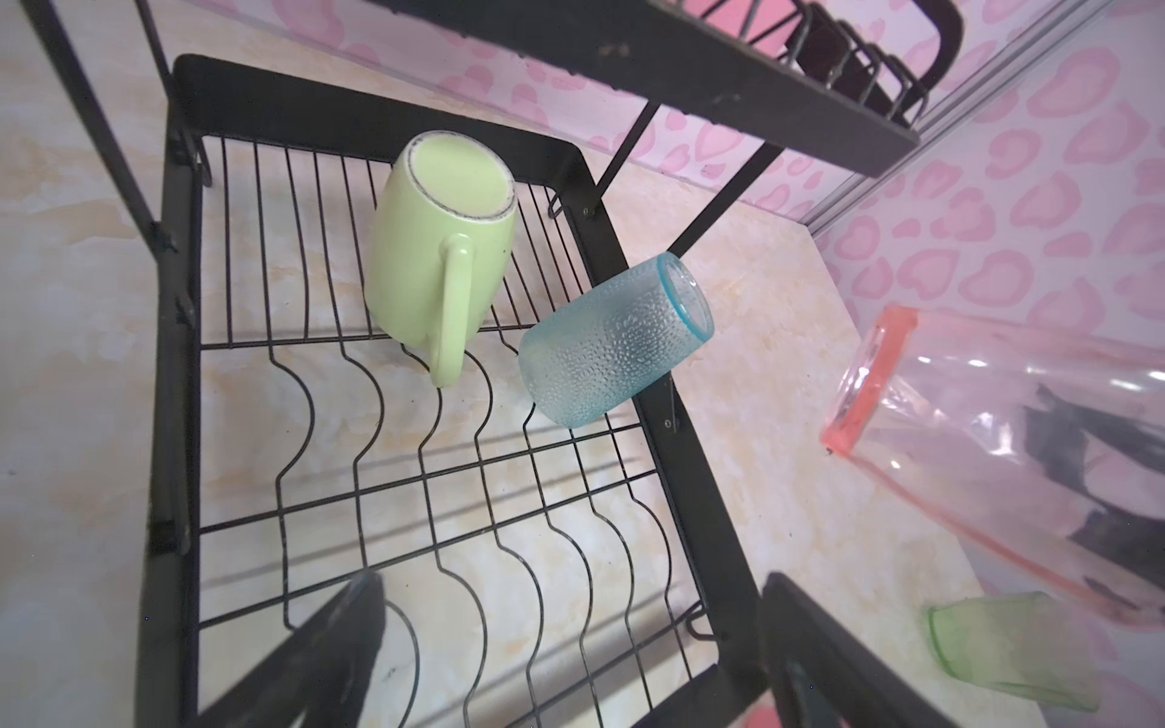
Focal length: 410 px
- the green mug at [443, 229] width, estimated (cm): 7.2
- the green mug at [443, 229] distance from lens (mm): 198
